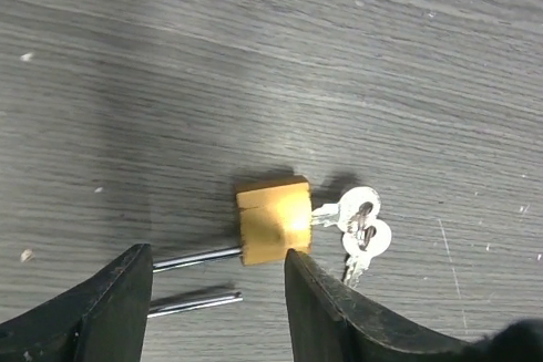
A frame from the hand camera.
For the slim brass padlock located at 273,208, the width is 2.5 cm.
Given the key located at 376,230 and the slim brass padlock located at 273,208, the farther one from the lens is the key.
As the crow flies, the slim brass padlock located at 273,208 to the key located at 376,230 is 5.4 cm.
